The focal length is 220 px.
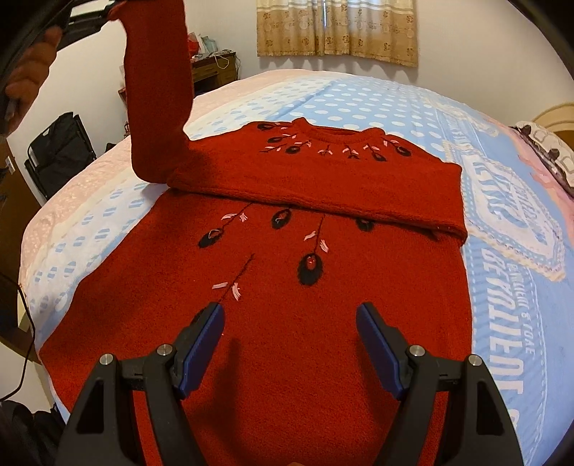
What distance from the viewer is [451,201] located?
201 millimetres

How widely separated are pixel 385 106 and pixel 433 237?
0.50m

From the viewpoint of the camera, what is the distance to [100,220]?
252 millimetres

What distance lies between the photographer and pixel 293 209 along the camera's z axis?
0.22 m

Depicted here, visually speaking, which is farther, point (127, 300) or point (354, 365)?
point (127, 300)

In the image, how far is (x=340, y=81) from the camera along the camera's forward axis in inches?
25.90

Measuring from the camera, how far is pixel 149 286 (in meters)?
0.17

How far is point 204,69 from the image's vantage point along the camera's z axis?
144.0 cm

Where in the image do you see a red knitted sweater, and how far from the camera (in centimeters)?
(287,286), 16.0 centimeters

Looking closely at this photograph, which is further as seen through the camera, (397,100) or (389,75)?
(389,75)

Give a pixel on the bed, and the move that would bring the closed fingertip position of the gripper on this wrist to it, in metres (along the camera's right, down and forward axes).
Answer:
[359, 97], offset (0.214, -0.489, 0.399)

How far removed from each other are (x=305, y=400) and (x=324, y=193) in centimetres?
19.4

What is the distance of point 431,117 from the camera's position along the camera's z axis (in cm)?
43.3

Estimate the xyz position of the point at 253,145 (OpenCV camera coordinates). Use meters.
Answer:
(-0.056, -0.163, 0.326)

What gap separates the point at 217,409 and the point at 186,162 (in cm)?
30.7

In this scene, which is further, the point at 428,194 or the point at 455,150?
the point at 455,150

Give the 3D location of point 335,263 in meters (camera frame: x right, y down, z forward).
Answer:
(0.037, 0.013, 0.171)

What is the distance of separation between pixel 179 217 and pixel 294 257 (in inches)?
5.66

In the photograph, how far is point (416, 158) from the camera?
27.5cm
